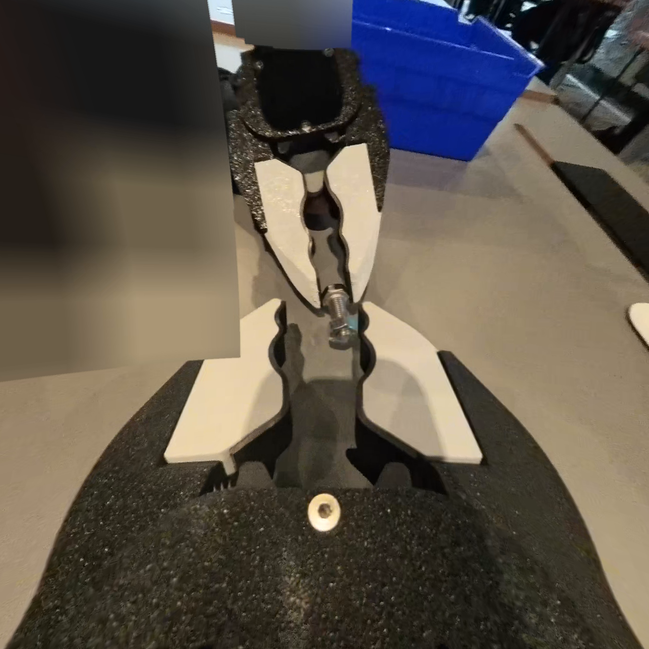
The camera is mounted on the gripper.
Operator: Can you tell how far the spot at pixel (579,72) is from the camera?
Robot: 3566 mm
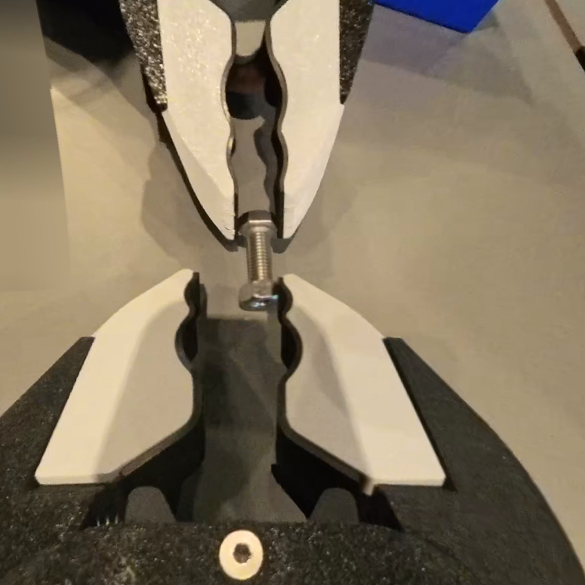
Operator: Can you tell how far the spot at pixel (298,389) is from the camera?
Robot: 78 mm
